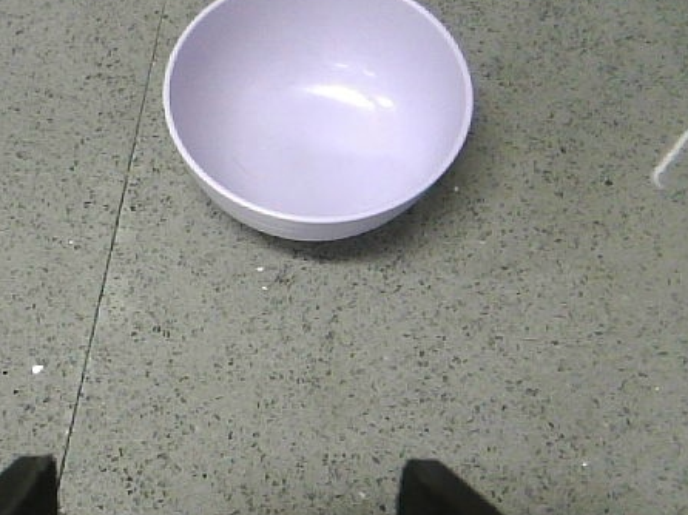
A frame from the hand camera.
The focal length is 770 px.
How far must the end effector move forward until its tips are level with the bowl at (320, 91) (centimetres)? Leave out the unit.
29.4
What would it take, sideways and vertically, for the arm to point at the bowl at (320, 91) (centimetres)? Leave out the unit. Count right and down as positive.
(4.6, -4.1)
